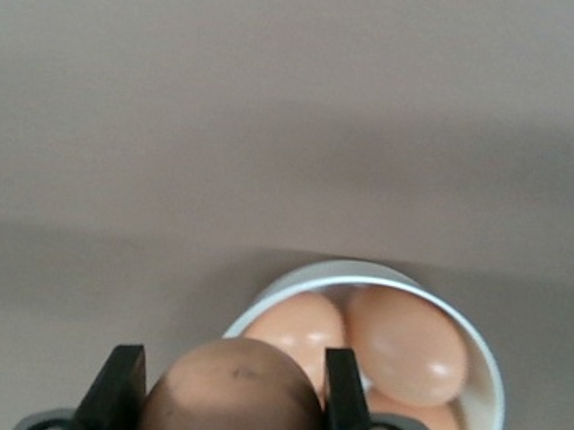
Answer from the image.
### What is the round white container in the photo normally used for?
It is normally used for holding things such as food.

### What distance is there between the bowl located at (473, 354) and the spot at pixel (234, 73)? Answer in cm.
14.9 centimeters.

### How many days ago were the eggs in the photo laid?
The photo can't show how many days ago the eggs were laid, so I can't tell.

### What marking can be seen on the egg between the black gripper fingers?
It has a small dark smudge on its brown shell.

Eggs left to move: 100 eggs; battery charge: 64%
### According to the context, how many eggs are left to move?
There are 100 eggs left to move.

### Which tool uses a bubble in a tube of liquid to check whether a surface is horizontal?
A spirit level uses a bubble in liquid to check whether a surface is horizontal.

